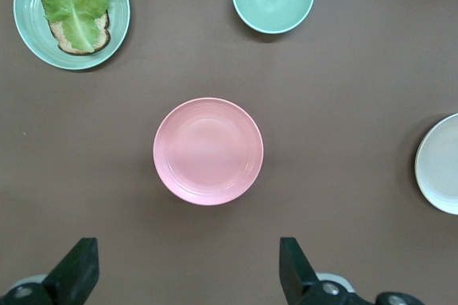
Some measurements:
- How far does the arm still need to advance before the fingertips are even with the pink plate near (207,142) (centimeters)? A rough figure will do. Reply in plain English.
- Roughly 41 cm.
